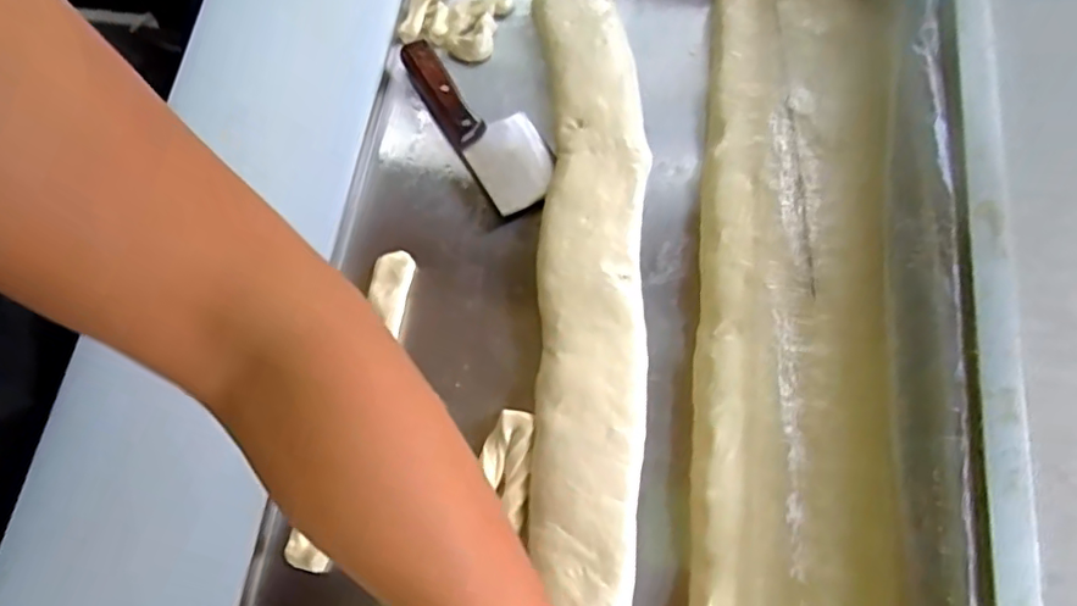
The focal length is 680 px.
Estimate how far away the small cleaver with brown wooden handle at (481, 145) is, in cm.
61.9
